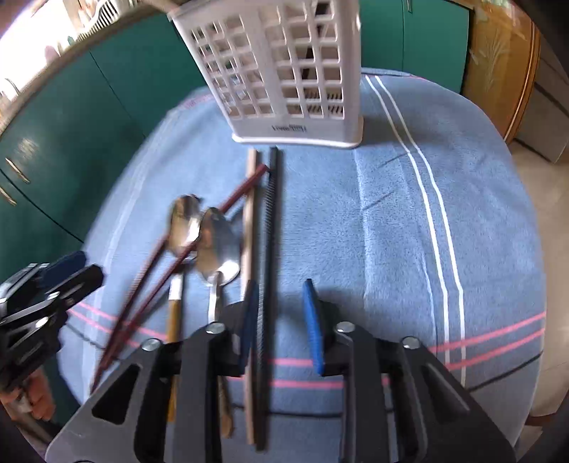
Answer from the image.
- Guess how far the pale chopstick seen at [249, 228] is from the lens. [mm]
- 160 millimeters
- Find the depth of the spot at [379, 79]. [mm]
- 222 millimeters
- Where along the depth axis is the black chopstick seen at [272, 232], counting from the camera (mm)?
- 160 millimeters
